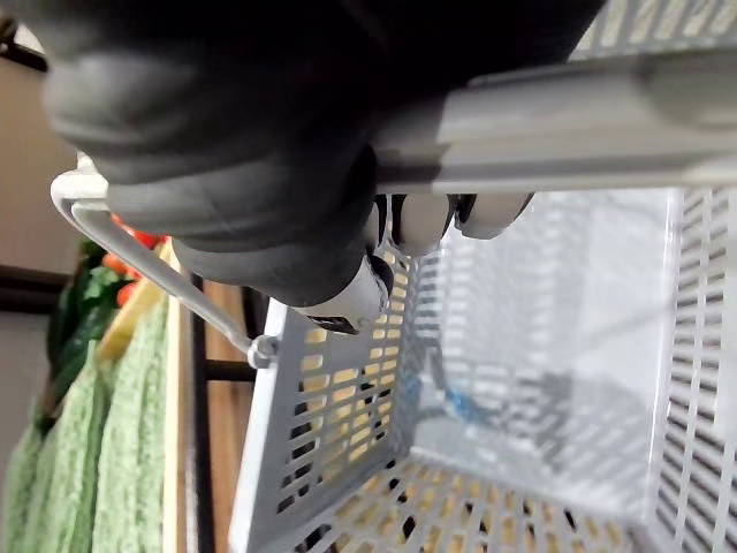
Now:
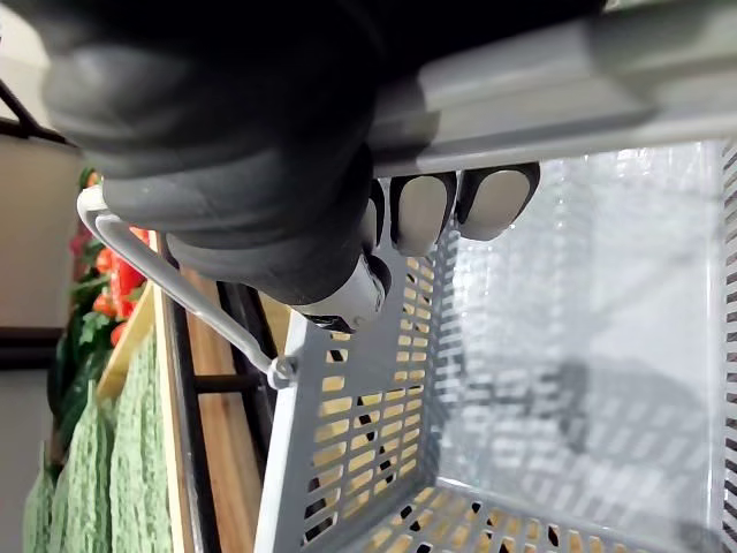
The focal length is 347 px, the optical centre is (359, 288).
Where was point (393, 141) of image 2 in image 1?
on the gripper
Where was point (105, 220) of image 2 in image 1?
on the gripper
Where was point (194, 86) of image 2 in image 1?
on the gripper
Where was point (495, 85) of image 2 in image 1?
moved
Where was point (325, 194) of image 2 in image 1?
on the gripper
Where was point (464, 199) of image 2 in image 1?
on the gripper
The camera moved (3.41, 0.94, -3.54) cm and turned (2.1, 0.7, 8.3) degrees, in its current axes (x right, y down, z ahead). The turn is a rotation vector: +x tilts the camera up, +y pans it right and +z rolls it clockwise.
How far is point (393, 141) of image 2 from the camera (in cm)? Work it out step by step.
In image 1: it moves with the camera, so can't triangulate
Depth ~ 6.9 cm
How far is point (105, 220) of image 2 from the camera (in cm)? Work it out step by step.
In image 1: it moves with the camera, so can't triangulate
Depth ~ 10.1 cm
